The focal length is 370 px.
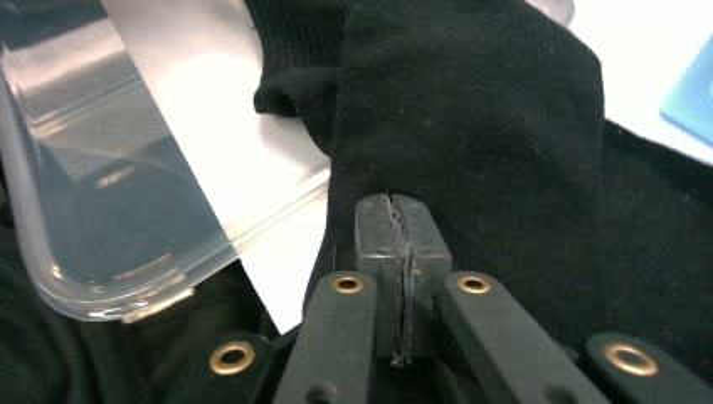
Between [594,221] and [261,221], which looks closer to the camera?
[594,221]

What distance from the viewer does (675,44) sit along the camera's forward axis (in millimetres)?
151

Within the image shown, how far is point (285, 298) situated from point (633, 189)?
0.114m

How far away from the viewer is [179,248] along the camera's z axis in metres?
0.118

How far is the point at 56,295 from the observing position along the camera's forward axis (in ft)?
0.360

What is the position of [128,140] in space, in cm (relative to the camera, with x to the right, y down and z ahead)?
(-9.0, -2.5, 14.4)

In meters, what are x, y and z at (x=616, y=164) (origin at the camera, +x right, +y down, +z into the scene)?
(0.087, -0.013, 0.121)

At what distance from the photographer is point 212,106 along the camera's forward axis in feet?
0.496

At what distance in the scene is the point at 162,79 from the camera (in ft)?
0.532

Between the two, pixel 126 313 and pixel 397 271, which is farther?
pixel 126 313

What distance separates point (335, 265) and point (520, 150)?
5.6 cm

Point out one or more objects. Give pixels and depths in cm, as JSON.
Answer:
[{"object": "sock", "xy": [471, 110], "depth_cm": 9.5}]

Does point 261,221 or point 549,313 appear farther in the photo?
point 261,221

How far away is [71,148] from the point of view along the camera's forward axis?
5.66 inches

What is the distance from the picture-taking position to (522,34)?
0.328ft

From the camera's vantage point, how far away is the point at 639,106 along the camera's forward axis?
13.5cm

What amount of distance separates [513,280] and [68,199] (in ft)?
0.490

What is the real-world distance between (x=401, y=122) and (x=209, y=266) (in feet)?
0.239
